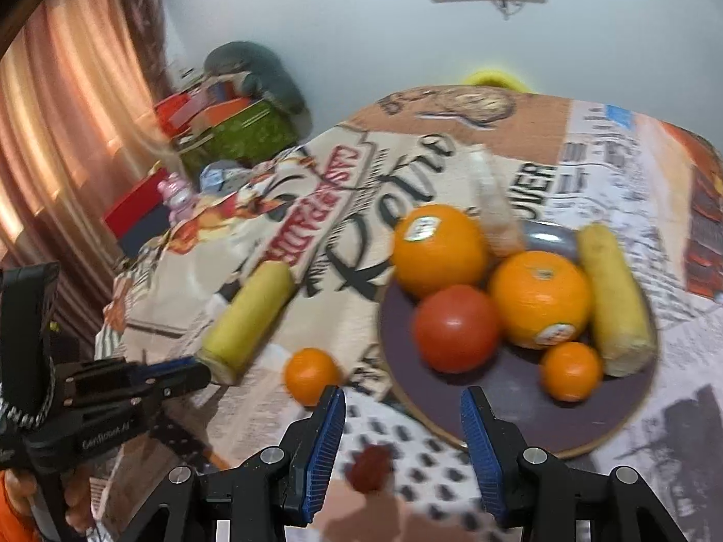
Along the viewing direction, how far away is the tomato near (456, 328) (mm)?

About 162 millimeters.

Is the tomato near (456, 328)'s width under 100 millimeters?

Yes.

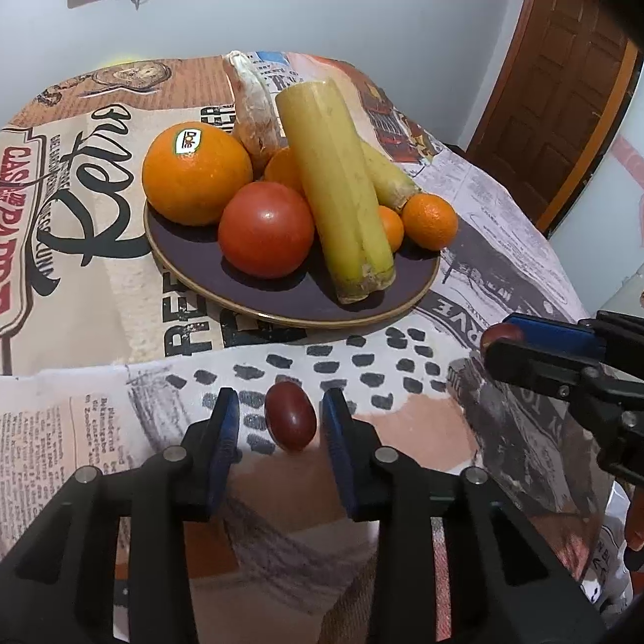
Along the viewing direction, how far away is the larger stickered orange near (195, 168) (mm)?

About 136 millimeters.

